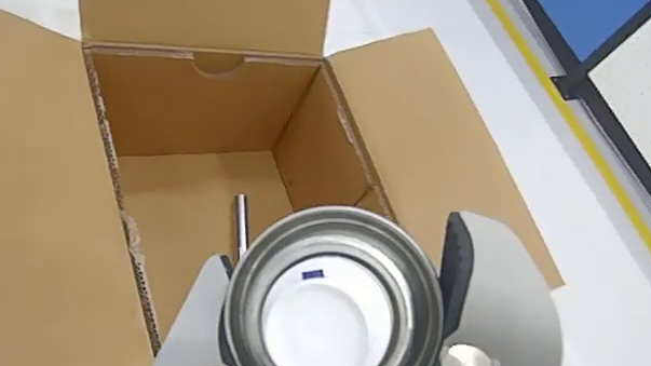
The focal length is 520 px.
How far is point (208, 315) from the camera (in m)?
0.103
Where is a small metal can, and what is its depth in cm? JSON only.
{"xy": [335, 302], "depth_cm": 9.8}
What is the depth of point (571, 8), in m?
2.165
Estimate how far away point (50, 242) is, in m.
0.315
